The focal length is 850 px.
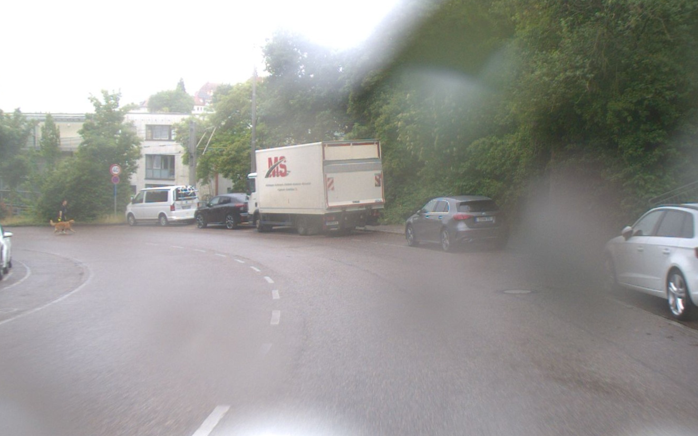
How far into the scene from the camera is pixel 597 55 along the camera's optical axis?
20.6 meters

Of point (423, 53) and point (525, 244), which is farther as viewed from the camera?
point (423, 53)

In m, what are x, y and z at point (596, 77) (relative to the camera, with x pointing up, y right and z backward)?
(3.44, 6.34, -21.54)

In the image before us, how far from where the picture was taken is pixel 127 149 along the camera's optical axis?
165 ft

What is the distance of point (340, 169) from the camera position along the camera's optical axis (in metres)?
31.4

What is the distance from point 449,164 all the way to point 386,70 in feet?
34.6

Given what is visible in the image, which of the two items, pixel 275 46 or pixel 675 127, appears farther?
pixel 275 46

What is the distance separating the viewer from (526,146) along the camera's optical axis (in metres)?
27.0

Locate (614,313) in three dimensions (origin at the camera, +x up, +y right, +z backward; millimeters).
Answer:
(-1183, 3451, -10982)

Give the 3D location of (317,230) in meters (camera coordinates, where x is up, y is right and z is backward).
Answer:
(-0.46, -1.22, -33.29)

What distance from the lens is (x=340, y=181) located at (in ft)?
103

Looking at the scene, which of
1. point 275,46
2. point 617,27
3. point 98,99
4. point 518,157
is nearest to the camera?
point 617,27

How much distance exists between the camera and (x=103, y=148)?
4891 cm

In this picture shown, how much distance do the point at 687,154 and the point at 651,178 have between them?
1048 millimetres

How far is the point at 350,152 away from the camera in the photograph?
1250 inches

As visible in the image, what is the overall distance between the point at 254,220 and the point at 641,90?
21.0 meters

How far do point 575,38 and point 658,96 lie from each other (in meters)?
2.45

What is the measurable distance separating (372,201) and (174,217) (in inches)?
629

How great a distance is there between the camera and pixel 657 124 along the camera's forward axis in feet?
68.1

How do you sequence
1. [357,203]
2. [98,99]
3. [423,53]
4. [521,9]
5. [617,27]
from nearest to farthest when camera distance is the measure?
[617,27] → [521,9] → [357,203] → [423,53] → [98,99]

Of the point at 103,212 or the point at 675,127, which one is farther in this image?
the point at 103,212

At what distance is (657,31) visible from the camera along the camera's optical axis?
1970 centimetres

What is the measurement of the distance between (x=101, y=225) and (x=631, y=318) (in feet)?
137
